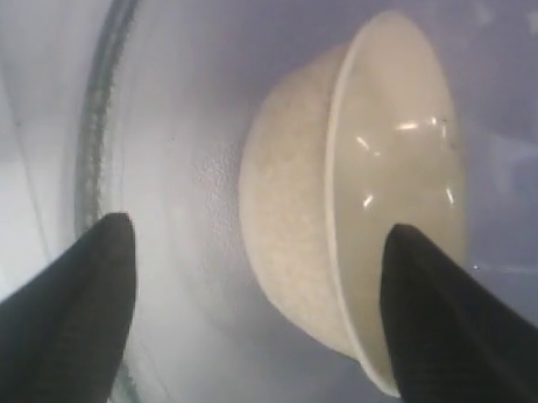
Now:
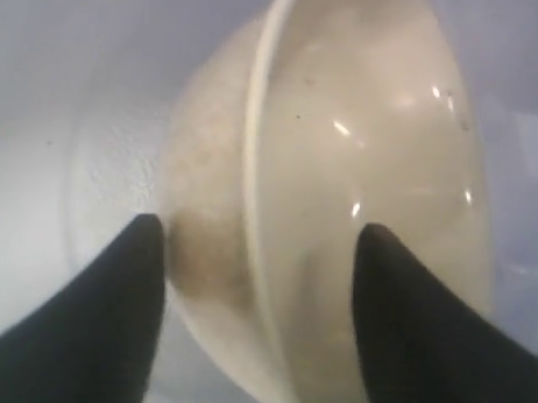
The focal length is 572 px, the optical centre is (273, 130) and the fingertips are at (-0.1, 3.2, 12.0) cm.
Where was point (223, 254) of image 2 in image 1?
[299, 222]
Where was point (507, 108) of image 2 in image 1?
[485, 129]
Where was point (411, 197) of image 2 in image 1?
[415, 198]
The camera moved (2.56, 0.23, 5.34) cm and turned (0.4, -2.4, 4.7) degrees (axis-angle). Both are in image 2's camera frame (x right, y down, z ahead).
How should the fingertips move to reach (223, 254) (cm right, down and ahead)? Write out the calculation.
Same point in image 1: (299, 222)
Lens distortion: small
Corrected for the turn = (299, 222) rotated by (-0.4, 2.4, -4.7) degrees = (331, 223)
Disparity in x = 331 - 223 = 108 px
Pixels from centre = 331 - 273 = 58 px
Depth = (focal length * move right - pixels from centre * move ahead) / disparity = (572 * 2.56 - 58 * 5.34) / 108 = (1464.32 - 309.72) / 108 = 1154.6 / 108 = 10.7 cm
Right of the camera = (x - centre x) * depth / focal length = (223 - 273) * 10.7 / 572 = -0.9 cm
Down from the camera = (y - centre y) * depth / focal length = (254 - 130) * 10.7 / 572 = 2.3 cm
Offset = (right, down, depth) - fingertips = (-0.9, 2.3, 10.7) - (-0.1, 3.2, 12.0) = (-0.8, -0.9, -1.3) cm
Between the fingers? maybe
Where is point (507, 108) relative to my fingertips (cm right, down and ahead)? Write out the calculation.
Same point in image 1: (485, 129)
Lens distortion: small
Corrected for the turn = (485, 129) rotated by (-0.4, 2.4, -4.7) degrees = (512, 114)
Disparity in y = 114 - 108 = 6 px, too small to triangulate
Depth by eye ~ 30.9 cm
Right of the camera ~ 12.5 cm
Down from the camera ~ -1.1 cm
Offset = (right, down, depth) - fingertips = (12.5, -1.1, 30.9) - (-0.1, 3.2, 12.0) = (12.6, -4.3, 18.9) cm
Between the fingers? no
